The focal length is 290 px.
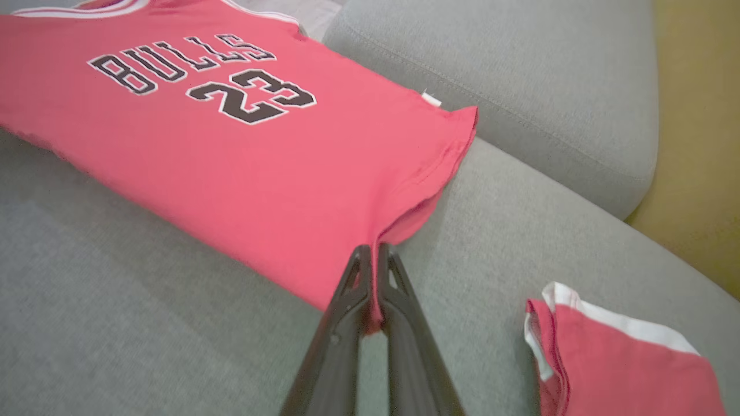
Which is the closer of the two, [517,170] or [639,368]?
[639,368]

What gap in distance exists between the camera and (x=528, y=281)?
0.734 feet

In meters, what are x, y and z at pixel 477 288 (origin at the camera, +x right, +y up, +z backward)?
(0.080, -0.042, -0.211)

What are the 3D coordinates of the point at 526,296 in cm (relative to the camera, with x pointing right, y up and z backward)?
(12.0, -5.0, -21.7)

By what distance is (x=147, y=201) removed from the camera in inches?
6.32

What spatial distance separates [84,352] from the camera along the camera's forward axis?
15.7cm

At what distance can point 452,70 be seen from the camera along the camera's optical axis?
39.1 cm

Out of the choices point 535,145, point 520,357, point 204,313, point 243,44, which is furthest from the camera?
point 535,145

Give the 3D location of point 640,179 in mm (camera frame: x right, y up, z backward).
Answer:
(382, 73, -389)

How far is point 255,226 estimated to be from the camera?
0.522ft

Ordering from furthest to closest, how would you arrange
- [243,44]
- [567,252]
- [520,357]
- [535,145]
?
[535,145]
[243,44]
[567,252]
[520,357]

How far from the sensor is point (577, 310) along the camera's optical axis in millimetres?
177

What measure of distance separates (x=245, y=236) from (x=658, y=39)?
99.0cm

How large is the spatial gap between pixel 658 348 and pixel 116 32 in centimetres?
50.4

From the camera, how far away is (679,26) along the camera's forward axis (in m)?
0.58

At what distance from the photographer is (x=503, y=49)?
40.2 centimetres

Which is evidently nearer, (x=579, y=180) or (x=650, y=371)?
(x=650, y=371)

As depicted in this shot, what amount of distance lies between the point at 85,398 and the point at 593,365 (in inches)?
11.40

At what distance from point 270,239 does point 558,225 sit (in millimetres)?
256

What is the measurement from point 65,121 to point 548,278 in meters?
0.36

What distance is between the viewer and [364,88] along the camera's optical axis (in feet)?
0.89

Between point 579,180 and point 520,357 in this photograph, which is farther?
point 579,180

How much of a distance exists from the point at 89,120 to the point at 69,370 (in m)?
0.15
